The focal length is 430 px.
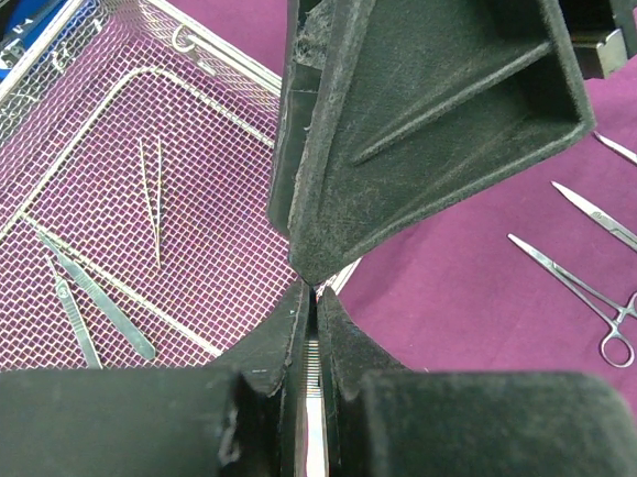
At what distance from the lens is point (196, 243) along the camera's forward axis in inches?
13.03

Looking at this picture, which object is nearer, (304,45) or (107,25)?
(304,45)

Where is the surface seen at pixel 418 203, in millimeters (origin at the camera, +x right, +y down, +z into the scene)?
(26, -9, 112)

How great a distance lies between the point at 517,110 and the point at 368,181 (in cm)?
4.2

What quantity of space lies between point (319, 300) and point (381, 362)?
0.154 ft

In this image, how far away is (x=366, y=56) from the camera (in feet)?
0.317

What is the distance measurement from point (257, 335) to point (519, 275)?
0.995 ft

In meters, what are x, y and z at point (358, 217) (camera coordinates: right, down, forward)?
(0.010, -0.006, 0.112)

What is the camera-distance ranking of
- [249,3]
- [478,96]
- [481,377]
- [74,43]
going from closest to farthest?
[481,377] → [478,96] → [74,43] → [249,3]

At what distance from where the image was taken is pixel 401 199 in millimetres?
113

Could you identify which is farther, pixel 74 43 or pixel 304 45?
pixel 74 43

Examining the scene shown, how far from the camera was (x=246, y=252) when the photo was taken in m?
0.330

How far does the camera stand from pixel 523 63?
0.306 ft

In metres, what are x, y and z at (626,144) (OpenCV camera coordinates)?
(0.260, -0.079, 0.361)

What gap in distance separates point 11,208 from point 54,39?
131 mm

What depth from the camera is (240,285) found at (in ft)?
1.075

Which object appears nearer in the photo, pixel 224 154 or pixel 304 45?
pixel 304 45

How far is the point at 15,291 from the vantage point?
31.6 centimetres

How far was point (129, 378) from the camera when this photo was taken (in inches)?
1.31

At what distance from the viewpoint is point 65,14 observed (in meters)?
0.275

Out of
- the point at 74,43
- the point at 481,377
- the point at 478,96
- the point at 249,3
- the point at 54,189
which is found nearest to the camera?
the point at 481,377

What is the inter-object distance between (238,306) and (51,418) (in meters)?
0.300

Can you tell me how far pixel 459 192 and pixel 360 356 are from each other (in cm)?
5.0
